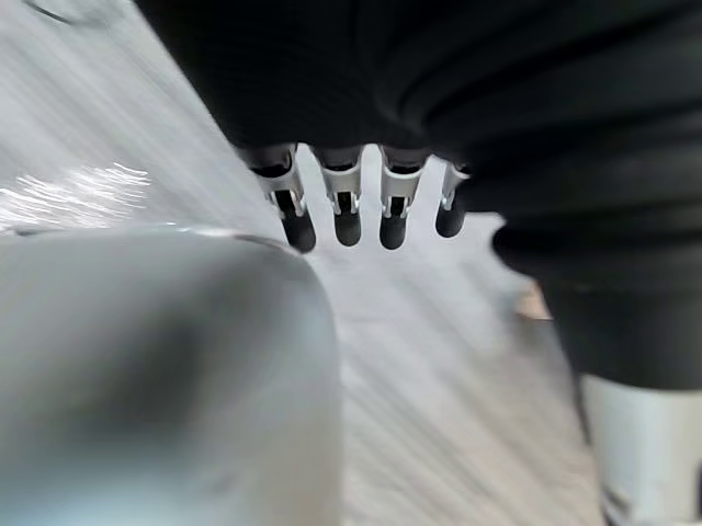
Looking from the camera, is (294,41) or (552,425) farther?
(552,425)

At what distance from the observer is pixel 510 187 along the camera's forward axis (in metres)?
0.064

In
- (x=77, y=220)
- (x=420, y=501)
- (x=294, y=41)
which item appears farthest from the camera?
(x=420, y=501)

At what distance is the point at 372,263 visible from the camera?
27.09 inches

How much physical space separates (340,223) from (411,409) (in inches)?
26.02

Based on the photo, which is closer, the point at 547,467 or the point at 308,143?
the point at 308,143

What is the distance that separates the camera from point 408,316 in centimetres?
72.3

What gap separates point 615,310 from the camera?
0.064m

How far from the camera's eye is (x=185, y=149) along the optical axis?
0.557 meters

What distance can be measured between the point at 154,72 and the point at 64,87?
129mm

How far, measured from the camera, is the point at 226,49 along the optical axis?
6.6 cm

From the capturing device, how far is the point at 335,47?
0.063 m

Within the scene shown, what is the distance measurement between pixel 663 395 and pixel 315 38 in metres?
0.095

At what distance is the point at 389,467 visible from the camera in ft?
2.403

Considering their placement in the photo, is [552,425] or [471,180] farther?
[552,425]

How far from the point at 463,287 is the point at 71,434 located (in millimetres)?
706

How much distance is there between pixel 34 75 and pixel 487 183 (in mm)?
718

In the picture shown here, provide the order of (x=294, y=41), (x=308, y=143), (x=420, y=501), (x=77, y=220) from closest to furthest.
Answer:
(x=294, y=41) < (x=308, y=143) < (x=77, y=220) < (x=420, y=501)

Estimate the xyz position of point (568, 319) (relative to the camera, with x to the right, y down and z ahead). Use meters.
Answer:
(0.045, 0.010, 0.072)

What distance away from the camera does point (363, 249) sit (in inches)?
26.66

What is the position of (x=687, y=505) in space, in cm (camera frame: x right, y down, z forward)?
(7.0, 5.0, 7.0)

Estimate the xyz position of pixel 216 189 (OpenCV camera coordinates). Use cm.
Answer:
(-24.9, -14.6, 57.5)

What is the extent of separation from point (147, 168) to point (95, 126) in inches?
3.55
